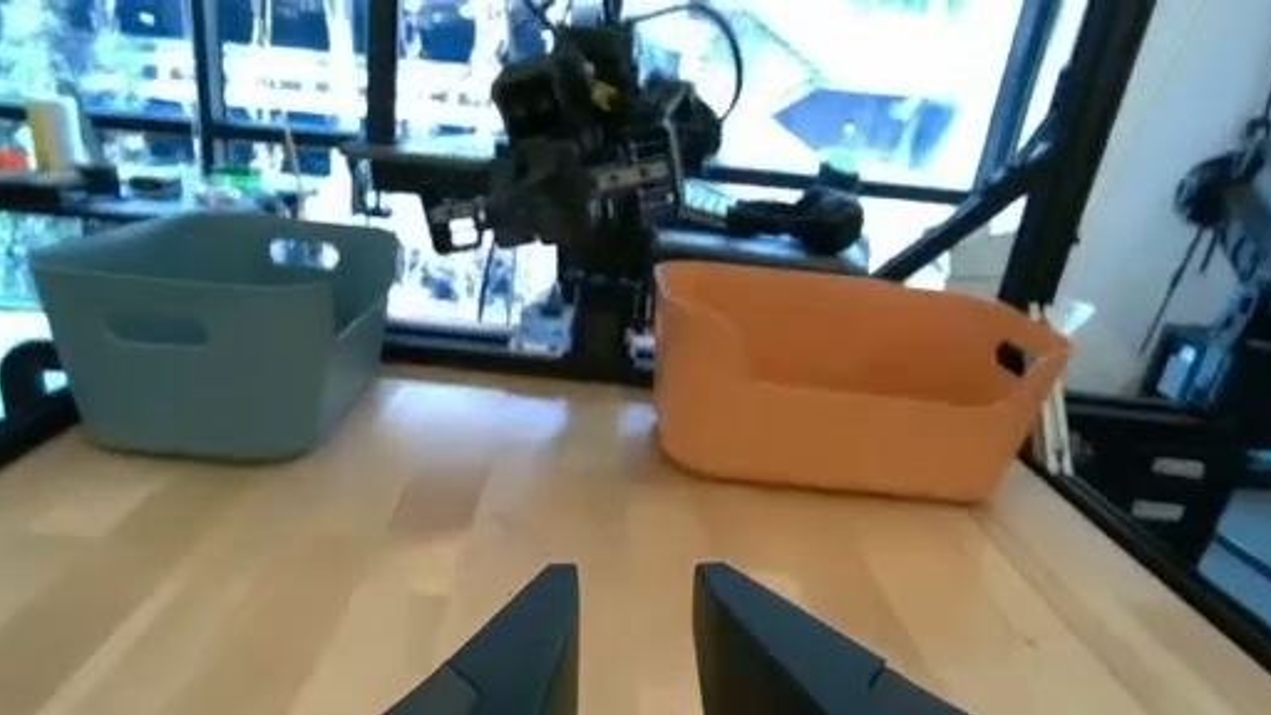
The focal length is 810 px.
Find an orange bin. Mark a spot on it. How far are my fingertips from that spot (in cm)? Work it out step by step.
Where the fingertips would meet: pixel (632, 596), depth: about 11.0 cm
Orange bin: pixel (917, 423), depth: about 53.8 cm
Ahead = object depth - fingertip depth = 53.8 - 11.0 = 42.8 cm
Right of the fingertips: about 23.1 cm
Down from the fingertips: about -4.1 cm
Distance = sqrt(ahead^2 + right^2 + down^2) = sqrt(42.8^2 + 23.1^2 + (-4.1)^2) = 48.8 cm
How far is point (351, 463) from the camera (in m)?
0.533
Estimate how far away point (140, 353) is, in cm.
47.4
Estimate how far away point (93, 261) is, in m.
0.542
